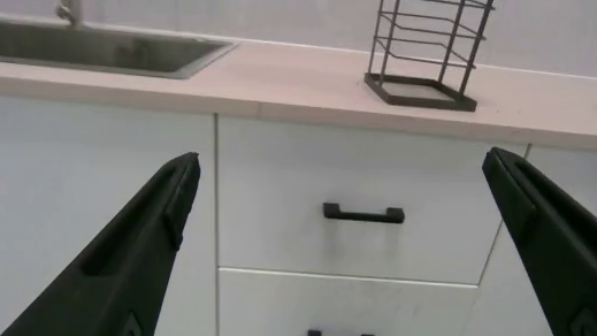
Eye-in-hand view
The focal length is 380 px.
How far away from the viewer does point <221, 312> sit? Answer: It's roughly 53.3 centimeters from the lens.
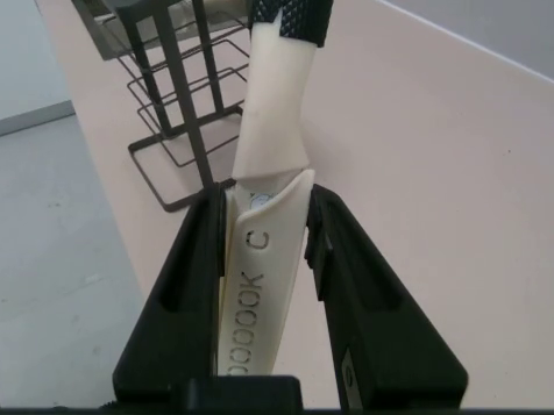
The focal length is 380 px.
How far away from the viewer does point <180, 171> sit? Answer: It's roughly 39.4 centimeters from the lens.
